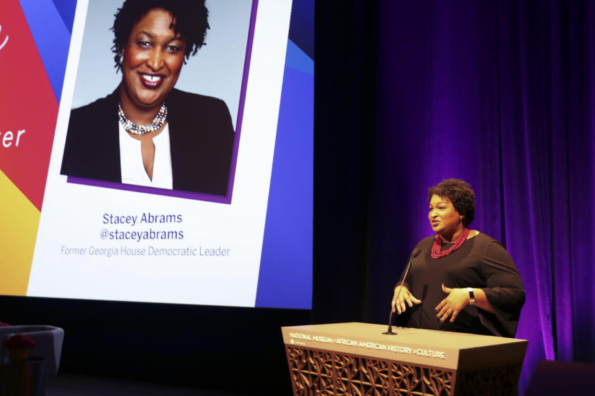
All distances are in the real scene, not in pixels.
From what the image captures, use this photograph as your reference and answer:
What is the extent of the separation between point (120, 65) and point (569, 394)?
11.9ft

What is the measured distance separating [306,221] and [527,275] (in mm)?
1289

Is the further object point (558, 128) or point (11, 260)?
point (11, 260)

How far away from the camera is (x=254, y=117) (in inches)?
142

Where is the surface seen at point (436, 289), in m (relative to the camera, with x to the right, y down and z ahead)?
(0.55, 0.36, 2.22)

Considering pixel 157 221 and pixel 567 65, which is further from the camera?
pixel 157 221

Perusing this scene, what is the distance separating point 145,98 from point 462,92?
210cm

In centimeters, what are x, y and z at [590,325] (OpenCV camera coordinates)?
(143, 62, 278)

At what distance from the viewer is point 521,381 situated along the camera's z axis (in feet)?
9.85

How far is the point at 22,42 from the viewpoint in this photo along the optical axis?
4.51 m

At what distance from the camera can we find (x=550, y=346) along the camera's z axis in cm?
282

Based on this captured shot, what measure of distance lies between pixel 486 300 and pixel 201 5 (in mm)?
2793

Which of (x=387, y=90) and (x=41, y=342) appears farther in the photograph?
(x=387, y=90)

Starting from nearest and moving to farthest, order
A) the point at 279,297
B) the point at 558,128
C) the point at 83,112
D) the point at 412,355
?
1. the point at 412,355
2. the point at 558,128
3. the point at 279,297
4. the point at 83,112

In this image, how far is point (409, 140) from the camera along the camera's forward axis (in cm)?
342

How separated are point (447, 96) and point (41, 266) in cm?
308

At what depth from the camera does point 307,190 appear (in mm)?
3501

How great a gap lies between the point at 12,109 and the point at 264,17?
2.28 m

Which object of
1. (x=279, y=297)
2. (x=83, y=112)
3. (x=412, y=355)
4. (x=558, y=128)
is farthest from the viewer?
(x=83, y=112)

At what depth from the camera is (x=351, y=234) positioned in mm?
3448

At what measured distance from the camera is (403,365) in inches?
69.0

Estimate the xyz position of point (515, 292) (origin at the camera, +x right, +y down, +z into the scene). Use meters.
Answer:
(0.79, 0.34, 2.05)

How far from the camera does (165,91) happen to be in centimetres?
386
